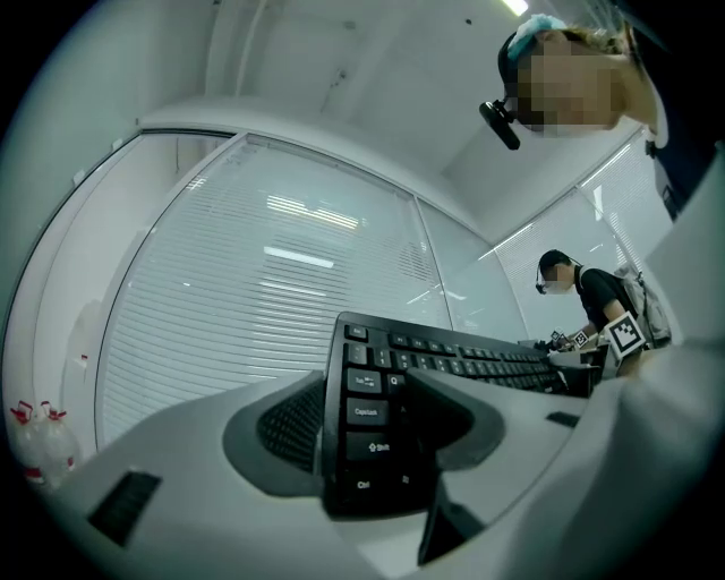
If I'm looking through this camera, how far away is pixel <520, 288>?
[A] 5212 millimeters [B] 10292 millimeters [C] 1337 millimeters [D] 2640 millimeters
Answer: C
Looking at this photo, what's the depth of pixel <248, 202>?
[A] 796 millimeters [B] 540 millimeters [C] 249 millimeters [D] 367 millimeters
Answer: B
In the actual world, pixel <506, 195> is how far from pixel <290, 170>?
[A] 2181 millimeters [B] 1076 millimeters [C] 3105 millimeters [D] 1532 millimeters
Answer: A
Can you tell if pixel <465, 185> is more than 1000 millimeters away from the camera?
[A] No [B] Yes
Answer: B
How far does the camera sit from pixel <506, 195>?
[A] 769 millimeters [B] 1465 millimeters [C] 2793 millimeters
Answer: B
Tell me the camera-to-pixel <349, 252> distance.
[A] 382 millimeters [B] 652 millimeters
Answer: B
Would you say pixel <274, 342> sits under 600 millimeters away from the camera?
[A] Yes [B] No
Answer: A
